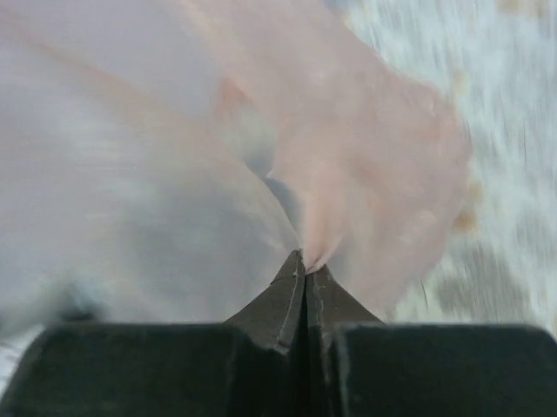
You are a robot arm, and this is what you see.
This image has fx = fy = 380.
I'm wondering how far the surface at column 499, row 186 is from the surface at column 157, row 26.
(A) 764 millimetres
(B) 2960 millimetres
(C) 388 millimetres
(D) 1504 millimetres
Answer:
C
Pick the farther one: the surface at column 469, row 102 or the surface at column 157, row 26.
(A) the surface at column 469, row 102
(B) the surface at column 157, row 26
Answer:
A
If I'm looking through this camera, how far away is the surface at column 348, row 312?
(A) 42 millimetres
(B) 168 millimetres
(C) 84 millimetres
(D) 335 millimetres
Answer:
C
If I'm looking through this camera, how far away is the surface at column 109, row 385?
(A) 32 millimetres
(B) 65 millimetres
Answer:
A
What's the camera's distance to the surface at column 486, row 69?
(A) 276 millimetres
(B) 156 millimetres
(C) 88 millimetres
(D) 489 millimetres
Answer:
D
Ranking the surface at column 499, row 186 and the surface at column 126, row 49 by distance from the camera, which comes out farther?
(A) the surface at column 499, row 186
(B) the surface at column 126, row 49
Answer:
A
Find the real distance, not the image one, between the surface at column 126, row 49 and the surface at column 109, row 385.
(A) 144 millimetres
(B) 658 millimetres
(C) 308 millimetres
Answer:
C
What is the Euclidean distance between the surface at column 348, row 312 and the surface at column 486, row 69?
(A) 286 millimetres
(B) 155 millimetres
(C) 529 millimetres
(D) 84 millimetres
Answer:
C
